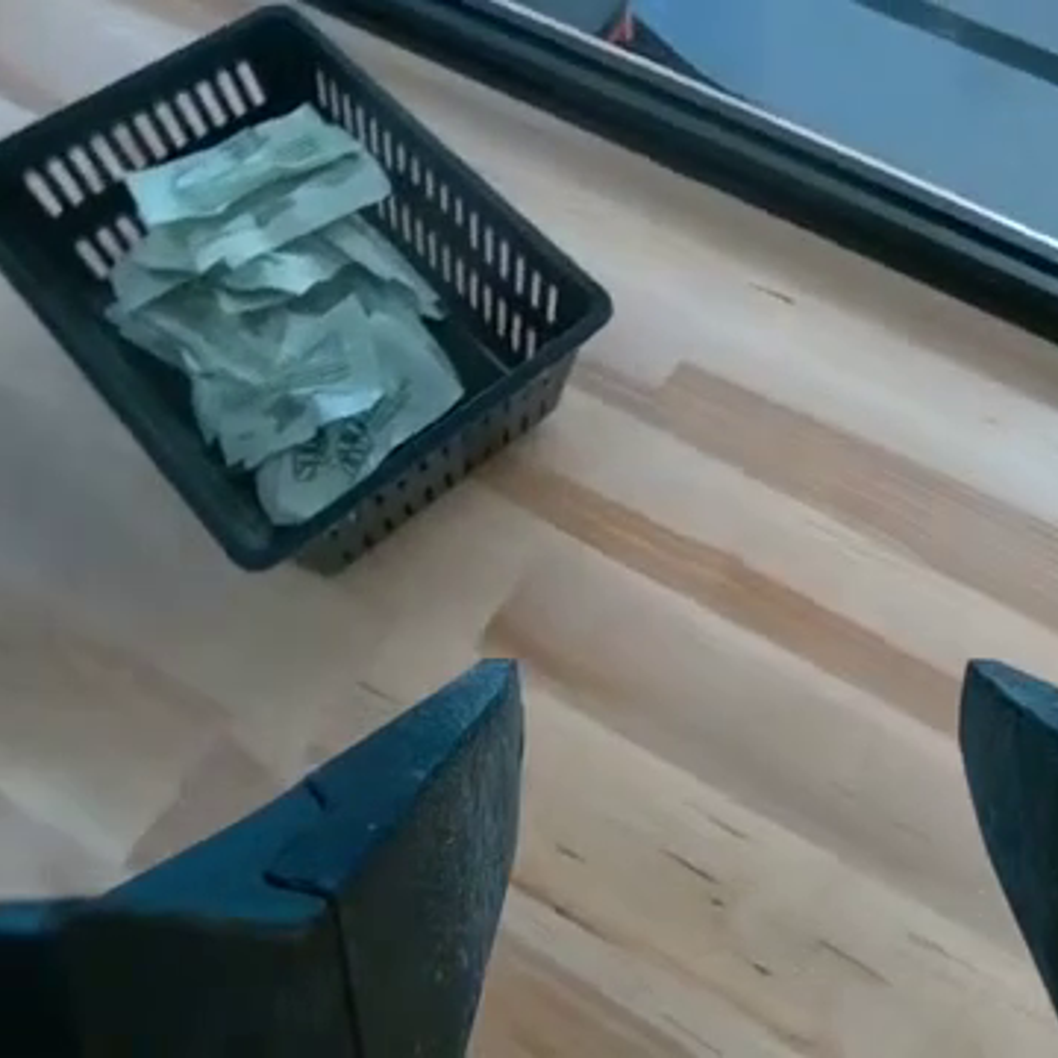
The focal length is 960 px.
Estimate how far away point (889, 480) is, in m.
0.293
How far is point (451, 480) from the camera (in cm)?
26.9
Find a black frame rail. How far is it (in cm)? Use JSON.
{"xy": [938, 239], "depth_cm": 31.2}
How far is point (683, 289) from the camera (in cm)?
31.9
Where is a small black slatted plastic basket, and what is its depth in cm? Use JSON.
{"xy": [39, 201], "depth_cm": 27.3}
